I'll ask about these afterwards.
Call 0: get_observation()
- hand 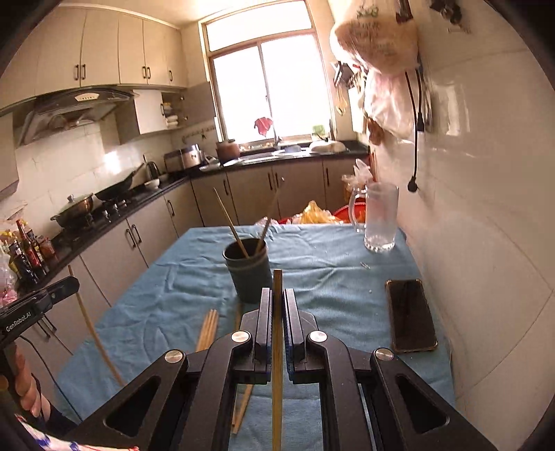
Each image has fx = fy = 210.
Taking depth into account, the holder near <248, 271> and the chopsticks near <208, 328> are 13.0 centimeters apart.
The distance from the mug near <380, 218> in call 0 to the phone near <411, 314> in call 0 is 23.3 centimeters.
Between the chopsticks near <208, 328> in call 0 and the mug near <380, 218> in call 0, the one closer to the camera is the chopsticks.
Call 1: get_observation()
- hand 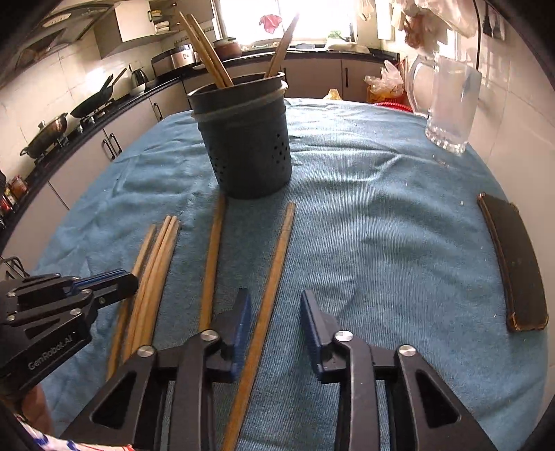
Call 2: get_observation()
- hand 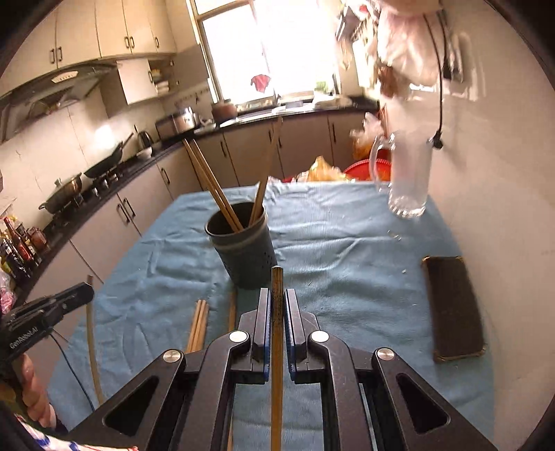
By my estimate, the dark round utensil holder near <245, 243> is 25.2 centimeters from the camera.
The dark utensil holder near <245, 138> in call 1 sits 14.6 centimeters from the camera.
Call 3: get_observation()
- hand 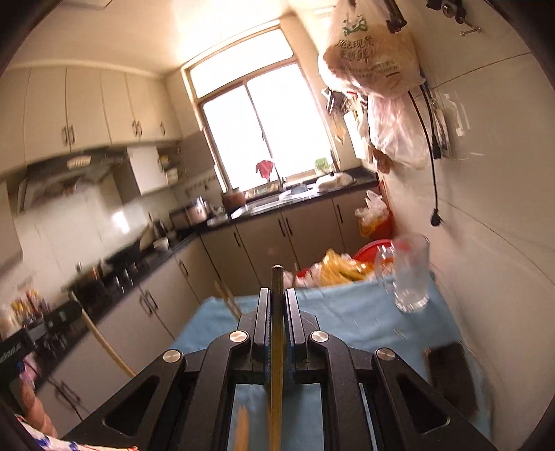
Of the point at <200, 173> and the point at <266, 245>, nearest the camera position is the point at <266, 245>.
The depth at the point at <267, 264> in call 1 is 15.0 centimeters.
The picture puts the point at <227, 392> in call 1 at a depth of 9.9 centimeters.
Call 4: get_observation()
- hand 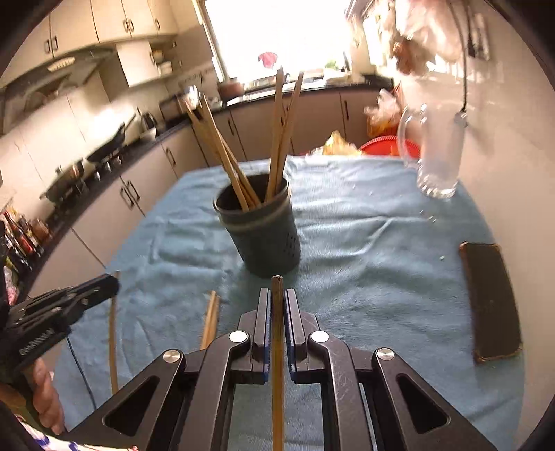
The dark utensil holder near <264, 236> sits 21.1 centimeters from the camera.
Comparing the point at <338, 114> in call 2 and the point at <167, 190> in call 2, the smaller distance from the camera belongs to the point at <338, 114> in call 2.
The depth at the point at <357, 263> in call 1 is 14.1 centimeters.
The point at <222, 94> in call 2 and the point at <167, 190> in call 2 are 118.3 centimeters apart.
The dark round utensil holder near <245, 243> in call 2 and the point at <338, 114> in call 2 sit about 125.5 centimeters from each other.
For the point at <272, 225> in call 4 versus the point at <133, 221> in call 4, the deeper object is the point at <133, 221> in call 4.
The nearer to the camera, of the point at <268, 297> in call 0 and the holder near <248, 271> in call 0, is the point at <268, 297> in call 0.
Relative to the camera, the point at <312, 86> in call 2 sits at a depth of 152.0 centimeters.
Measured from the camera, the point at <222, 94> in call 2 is 171.3 centimeters away.
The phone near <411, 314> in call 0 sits 29.0 centimeters from the camera.
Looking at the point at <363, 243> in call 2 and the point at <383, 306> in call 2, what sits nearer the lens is the point at <383, 306> in call 2.
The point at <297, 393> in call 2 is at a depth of 18.1 centimeters.
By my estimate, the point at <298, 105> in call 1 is 34.5 centimeters from the camera.
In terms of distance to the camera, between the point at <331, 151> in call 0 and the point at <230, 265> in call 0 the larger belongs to the point at <331, 151> in call 0.
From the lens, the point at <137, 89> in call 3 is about 131.8 centimeters away.
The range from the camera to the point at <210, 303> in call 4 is 24.5 centimeters.
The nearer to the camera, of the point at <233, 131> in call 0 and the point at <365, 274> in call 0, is the point at <365, 274> in call 0.
